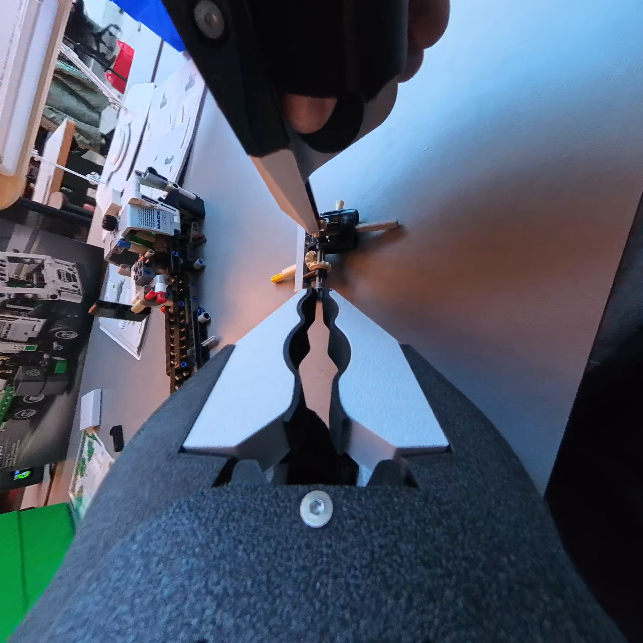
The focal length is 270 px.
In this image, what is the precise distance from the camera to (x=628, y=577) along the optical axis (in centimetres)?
8.1

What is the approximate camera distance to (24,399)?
39.6cm

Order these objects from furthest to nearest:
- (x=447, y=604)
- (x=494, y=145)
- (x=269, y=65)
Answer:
(x=494, y=145), (x=269, y=65), (x=447, y=604)

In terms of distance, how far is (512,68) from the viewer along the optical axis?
12.1cm

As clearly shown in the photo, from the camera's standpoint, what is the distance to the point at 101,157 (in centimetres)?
309.1

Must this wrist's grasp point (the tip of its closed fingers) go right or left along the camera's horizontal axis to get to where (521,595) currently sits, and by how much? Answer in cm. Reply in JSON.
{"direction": "right", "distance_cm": 3.0}

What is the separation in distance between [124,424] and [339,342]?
34.3 centimetres

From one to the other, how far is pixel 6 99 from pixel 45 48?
78mm

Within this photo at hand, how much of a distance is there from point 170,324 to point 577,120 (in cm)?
28.6

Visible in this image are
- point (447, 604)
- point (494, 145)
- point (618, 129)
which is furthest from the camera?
point (494, 145)

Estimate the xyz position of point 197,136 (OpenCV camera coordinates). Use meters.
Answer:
(-0.142, -0.212, 0.309)

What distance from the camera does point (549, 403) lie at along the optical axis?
0.322 feet

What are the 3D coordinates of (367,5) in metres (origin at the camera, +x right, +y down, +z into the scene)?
(0.010, -0.072, 0.061)

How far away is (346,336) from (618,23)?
0.16 m

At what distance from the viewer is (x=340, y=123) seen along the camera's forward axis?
101mm

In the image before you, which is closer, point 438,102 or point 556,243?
point 556,243

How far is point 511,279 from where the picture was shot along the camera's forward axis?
0.362 ft

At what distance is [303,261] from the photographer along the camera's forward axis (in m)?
0.16

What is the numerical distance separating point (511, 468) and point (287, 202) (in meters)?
0.12

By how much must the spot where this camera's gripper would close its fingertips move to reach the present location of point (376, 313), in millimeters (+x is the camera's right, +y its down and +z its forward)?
(30, 10, -8)

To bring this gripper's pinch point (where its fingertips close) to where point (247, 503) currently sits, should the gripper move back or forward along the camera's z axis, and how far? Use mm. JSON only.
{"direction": "back", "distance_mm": 102}

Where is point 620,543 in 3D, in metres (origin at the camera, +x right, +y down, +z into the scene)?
(0.092, 0.068, 0.083)

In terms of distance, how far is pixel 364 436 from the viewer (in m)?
0.07

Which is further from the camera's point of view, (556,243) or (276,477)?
(276,477)

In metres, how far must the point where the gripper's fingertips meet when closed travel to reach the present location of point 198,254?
0.18

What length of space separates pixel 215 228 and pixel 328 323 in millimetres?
190

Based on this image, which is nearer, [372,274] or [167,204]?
[372,274]
